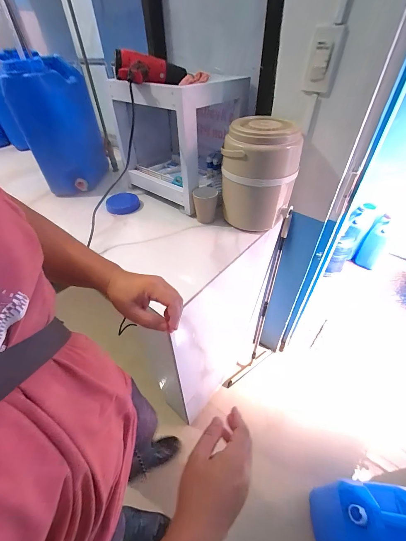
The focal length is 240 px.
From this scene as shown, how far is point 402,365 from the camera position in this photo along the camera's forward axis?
171.7cm

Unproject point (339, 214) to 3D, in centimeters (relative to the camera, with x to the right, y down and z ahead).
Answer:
(44.0, -18.1, 77.5)

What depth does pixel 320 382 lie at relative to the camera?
1465mm

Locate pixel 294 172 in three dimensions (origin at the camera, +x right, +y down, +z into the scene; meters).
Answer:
(0.244, -0.262, 0.643)

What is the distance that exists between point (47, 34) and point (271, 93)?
158.0 cm

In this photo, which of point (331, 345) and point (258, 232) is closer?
point (258, 232)

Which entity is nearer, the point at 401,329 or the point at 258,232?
the point at 258,232

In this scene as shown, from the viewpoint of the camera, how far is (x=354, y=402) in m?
1.530

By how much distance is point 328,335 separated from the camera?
5.566 ft

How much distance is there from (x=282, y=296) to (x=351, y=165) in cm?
58.9

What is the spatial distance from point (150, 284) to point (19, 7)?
6.995ft

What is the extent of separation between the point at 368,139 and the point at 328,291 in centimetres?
149.5

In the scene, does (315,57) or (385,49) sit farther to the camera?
(315,57)

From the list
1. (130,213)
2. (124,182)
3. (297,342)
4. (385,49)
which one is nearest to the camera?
(385,49)

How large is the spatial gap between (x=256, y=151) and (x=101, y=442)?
645 millimetres

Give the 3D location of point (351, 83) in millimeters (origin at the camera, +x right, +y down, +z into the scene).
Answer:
(335, -421, 542)

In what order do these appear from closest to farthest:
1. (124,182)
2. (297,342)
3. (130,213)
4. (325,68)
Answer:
(325,68), (130,213), (124,182), (297,342)

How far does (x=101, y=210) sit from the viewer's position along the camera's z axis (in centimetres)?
83.4

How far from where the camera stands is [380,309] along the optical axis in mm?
1897

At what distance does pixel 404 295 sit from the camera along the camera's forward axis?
1896mm

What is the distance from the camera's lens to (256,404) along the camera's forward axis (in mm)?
1251

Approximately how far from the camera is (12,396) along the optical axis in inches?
7.87

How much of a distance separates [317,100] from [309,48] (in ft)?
0.365
